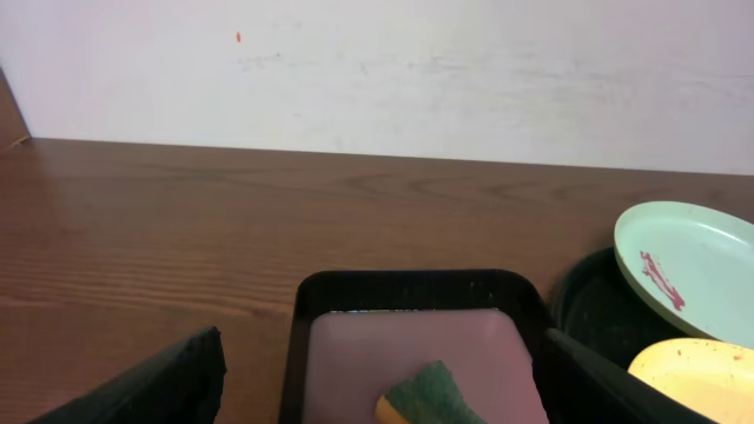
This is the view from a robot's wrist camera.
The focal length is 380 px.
(1) Please state the horizontal and vertical adjustment that aligns the gripper's axis with the yellow plate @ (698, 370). In centimeters, please.
Solution: right 23.9 cm; down 15.9 cm
